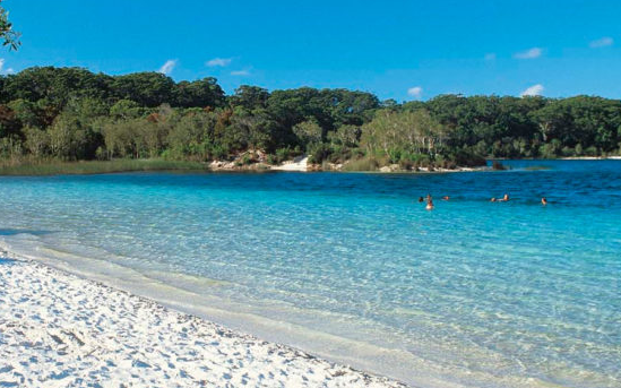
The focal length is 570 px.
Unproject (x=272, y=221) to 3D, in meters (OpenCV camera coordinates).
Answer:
(-1.61, 1.04, 22.97)

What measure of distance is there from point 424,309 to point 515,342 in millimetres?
1776

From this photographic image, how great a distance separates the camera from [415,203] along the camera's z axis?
3283 cm

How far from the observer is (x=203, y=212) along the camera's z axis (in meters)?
25.9

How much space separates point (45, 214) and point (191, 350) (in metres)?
19.3

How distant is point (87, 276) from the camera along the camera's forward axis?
11.6 meters

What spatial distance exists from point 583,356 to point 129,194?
3191cm

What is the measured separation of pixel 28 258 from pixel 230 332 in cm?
722

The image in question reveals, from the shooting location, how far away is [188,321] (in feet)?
28.1

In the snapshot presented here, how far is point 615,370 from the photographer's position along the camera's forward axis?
26.3 feet

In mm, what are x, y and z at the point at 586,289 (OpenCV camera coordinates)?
(5217, 1771, 12639)

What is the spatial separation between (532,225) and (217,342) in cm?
1830

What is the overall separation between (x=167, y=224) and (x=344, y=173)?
50921 millimetres

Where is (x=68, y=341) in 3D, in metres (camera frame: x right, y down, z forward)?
(-2.95, 1.80, 6.80)

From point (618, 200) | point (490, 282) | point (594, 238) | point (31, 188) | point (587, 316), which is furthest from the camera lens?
point (31, 188)

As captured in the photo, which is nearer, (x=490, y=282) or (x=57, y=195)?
(x=490, y=282)

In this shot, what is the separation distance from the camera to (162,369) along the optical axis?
6.29 meters

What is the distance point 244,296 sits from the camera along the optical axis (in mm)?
10679

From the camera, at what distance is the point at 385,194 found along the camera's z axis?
38835 mm

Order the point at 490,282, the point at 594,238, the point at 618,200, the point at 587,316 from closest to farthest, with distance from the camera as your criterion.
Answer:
the point at 587,316 → the point at 490,282 → the point at 594,238 → the point at 618,200

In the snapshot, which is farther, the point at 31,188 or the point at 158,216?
the point at 31,188

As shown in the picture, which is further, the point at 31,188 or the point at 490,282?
the point at 31,188

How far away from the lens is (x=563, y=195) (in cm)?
3848
